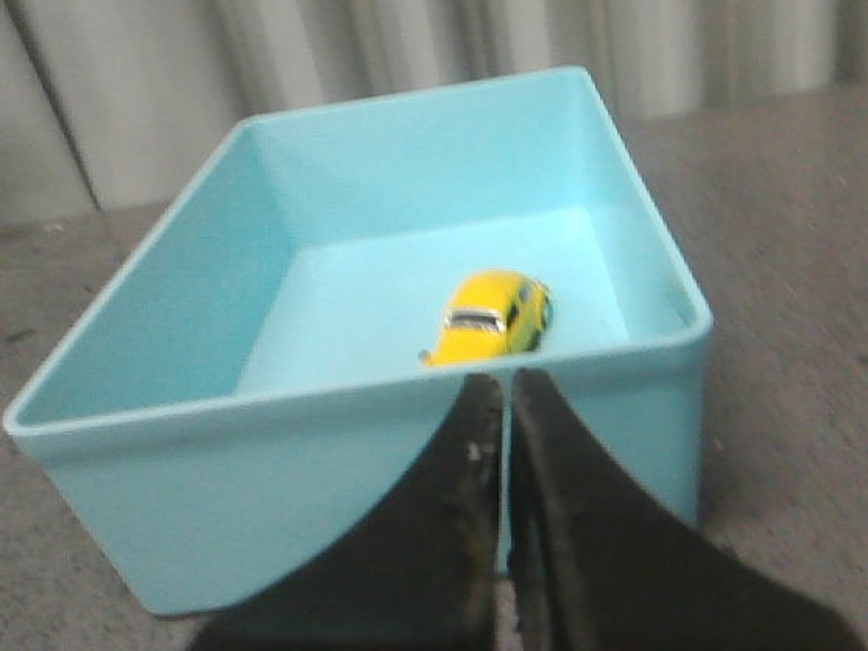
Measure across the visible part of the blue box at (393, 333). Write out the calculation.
True size ≈ 24.3 cm
Edges: (15, 402), (693, 279)
Apparent size = √((693 − 15)² + (402 − 279)²) = 689 px
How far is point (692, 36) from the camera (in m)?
0.70
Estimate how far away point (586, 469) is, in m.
0.08
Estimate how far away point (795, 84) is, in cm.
72.1
